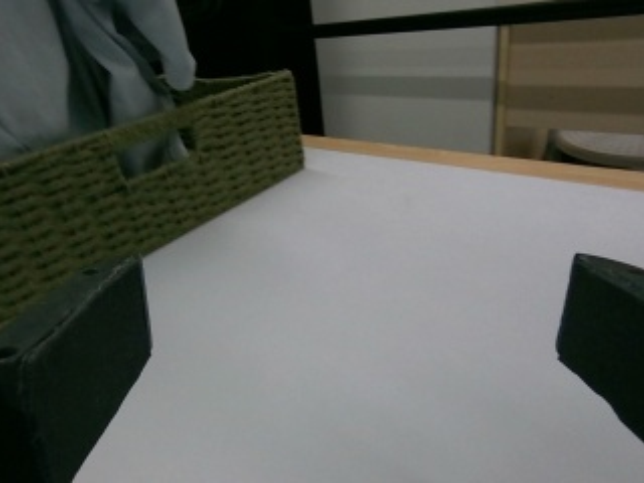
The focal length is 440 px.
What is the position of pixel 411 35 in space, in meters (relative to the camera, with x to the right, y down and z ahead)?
(0.308, -0.711, 1.506)

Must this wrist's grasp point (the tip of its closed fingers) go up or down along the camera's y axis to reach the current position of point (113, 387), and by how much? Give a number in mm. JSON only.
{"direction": "down", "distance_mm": 20}

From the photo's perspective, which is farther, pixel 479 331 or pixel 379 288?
pixel 379 288

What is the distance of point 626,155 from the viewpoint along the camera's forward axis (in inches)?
63.53

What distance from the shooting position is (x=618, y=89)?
48.96 inches

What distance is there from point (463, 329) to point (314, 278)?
0.119m

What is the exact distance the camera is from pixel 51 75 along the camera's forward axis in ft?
1.105

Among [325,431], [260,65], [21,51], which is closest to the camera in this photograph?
[325,431]

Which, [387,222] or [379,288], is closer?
[379,288]

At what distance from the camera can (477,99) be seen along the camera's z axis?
4.857 ft

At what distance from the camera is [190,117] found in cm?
41.6

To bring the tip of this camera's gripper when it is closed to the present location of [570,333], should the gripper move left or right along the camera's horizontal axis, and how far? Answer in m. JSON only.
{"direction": "right", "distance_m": 0.046}

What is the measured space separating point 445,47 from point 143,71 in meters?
1.311

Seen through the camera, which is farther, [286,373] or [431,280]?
[431,280]

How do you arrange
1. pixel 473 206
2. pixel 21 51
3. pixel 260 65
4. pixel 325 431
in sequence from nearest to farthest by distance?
pixel 325 431 → pixel 21 51 → pixel 473 206 → pixel 260 65

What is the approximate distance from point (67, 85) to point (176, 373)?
0.255m

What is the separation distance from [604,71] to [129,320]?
1511 mm

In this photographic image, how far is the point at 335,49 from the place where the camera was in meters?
1.702

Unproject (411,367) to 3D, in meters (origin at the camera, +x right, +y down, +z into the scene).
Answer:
(0.051, 0.072, 0.252)

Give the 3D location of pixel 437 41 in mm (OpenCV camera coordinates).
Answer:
(387, -670, 1465)

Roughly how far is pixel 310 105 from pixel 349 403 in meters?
1.500

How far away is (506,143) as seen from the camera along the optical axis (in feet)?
5.073

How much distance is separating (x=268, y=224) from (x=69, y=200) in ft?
0.574

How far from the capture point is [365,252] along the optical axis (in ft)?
1.199

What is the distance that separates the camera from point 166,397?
255 millimetres

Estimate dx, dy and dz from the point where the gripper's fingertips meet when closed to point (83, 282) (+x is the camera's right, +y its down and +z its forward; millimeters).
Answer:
(-50, 1, -34)

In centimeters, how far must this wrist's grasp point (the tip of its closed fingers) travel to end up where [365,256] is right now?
24.9
